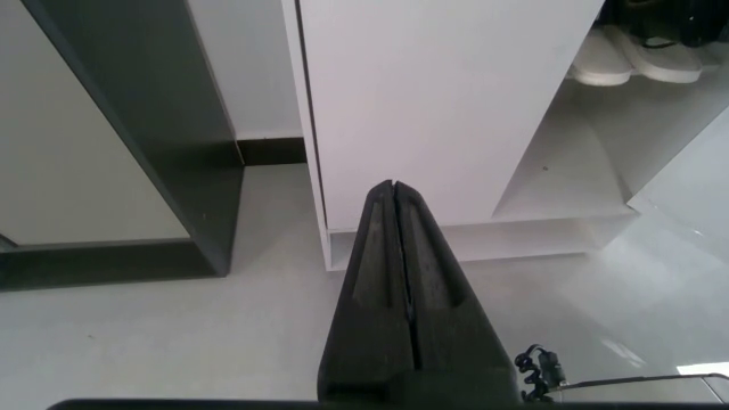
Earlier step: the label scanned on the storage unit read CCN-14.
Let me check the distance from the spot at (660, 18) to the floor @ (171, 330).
687 mm
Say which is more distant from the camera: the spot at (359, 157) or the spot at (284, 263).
The spot at (284, 263) is farther.
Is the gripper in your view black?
Yes, it's black.
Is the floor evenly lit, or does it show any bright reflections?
It has bright reflections at the lower right.
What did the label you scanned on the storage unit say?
It said CCN-14.
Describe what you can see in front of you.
A black gripper points into a room with a pale, smooth floor. A white cabinet stands ahead, with an open section on the right holding some white and dark items, and a dark-framed piece of furniture with a light panel is on the left. A small black object with a thin cable is near the bottom right.
